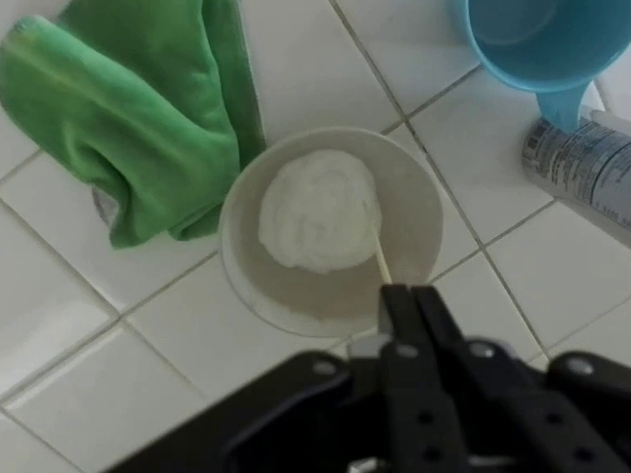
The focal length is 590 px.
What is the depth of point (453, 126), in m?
0.371
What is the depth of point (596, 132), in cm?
32.2
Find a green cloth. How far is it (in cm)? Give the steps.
Position in the image: (124, 78)
Endpoints: (20, 127), (251, 80)
Size in pixels = √((251 − 20)² + (127 − 80)²) = 236 px
True size ≈ 13.1 cm
Depth = focal length × true size / size in pixels = 590 × 13.1 / 236 = 32.8 cm
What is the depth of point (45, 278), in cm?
37.9
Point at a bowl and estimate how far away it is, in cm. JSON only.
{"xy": [319, 305], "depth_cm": 36.7}
